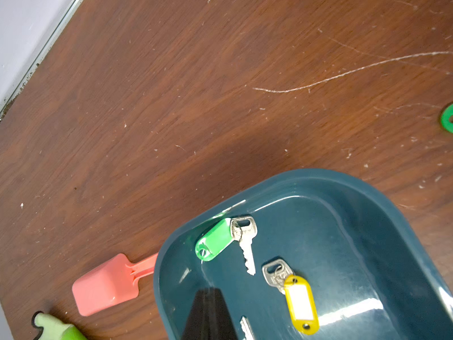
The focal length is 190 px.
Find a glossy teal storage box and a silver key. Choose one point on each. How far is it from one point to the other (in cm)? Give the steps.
Glossy teal storage box: pixel (330, 224), depth ≈ 16.0 cm
Silver key: pixel (275, 278), depth ≈ 17.4 cm
Difference in the image plane ≈ 6.4 cm
Depth difference = 17.4 − 16.0 = 1.4 cm
Straight-line distance = √(difference in the image plane² + depth difference²) = √(6.4² + 1.4²) = 6.6 cm
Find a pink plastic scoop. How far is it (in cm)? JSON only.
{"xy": [106, 287], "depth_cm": 20.9}
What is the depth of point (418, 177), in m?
0.144
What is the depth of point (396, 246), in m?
0.104
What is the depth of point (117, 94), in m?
0.243
